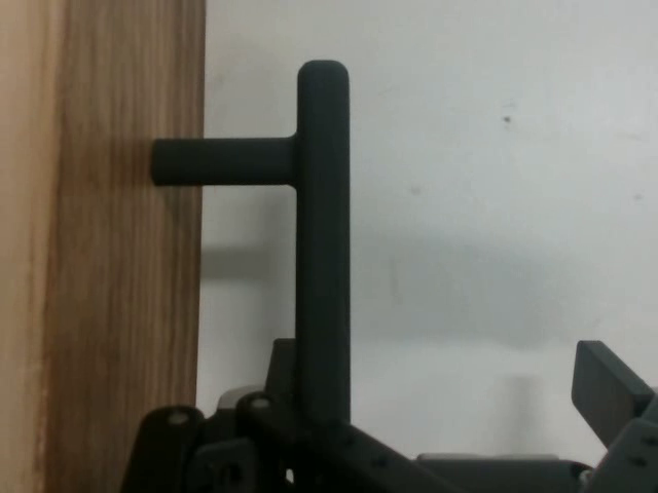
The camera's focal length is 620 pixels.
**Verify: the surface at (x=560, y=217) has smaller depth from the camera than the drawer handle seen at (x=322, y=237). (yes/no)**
no

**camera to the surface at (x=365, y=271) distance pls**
0.237 m

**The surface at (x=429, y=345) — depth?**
0.233 m

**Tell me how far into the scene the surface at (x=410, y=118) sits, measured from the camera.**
0.241 m

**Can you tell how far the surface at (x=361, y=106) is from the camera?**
0.243 m

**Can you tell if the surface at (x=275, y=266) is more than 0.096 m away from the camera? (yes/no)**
yes

